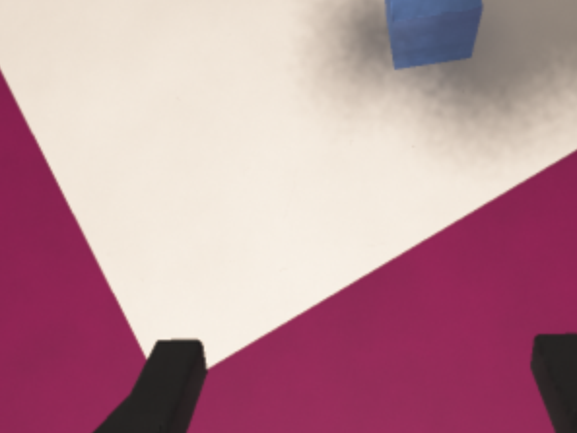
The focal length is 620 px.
<question>the depth at the block at pixel 432,4, in mm? A rough figure will do.</question>
<answer>around 251 mm</answer>
<question>the depth at the spot at pixel 144,282, in mm? A rough figure will do.</question>
<answer>around 295 mm</answer>
<question>the depth at the spot at pixel 554,101, in mm? A rough figure will do.</question>
<answer>around 278 mm</answer>
<question>the depth at the spot at pixel 284,342, in mm? A rough figure will do.</question>
<answer>around 278 mm</answer>
